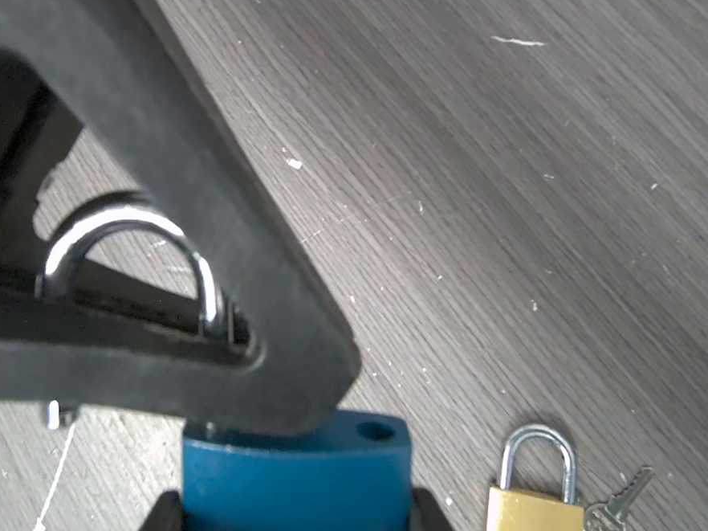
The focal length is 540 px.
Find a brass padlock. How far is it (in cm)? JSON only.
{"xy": [535, 526], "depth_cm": 20.7}
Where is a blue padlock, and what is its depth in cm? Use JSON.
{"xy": [294, 506], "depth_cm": 8.3}
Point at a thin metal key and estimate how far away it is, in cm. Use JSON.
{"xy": [604, 529], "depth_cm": 21.1}
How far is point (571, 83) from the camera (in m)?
0.244
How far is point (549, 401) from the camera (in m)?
0.223
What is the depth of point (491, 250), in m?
0.237
